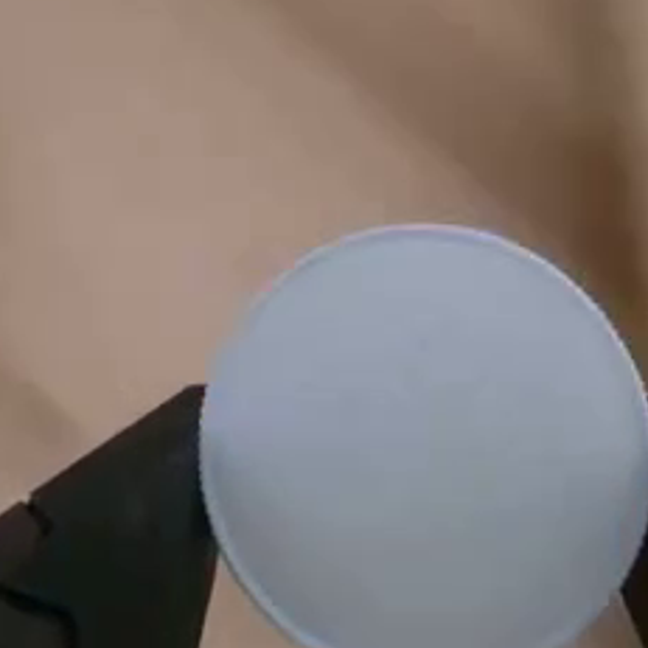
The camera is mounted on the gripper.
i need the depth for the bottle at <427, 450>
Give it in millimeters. 89mm or so.
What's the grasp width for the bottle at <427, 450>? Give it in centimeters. I'd put it at 4.5cm.
